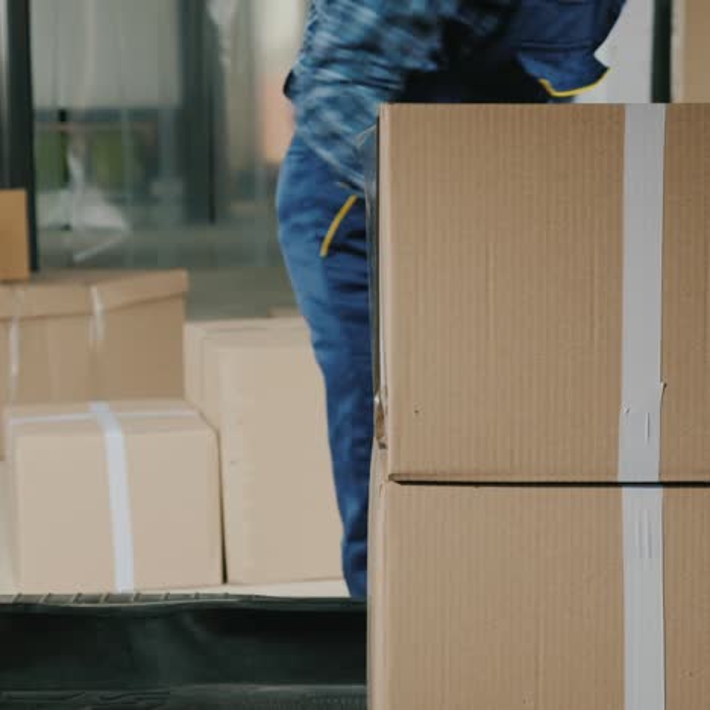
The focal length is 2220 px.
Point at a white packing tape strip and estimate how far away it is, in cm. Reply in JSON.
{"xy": [644, 296], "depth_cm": 245.8}
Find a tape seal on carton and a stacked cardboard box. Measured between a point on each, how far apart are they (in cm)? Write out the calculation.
Tape seal on carton: at (113, 475), depth ≈ 434.0 cm
Stacked cardboard box: at (267, 448), depth ≈ 444.7 cm
Offset across the image ≈ 30.3 cm
Depth offset = 444.7 − 434.0 = 10.7 cm
Total distance = √(offset across the image² + depth offset²) = √(30.3² + 10.7²) = 32.1 cm
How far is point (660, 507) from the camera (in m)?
2.480
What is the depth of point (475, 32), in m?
3.221
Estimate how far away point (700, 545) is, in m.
2.481
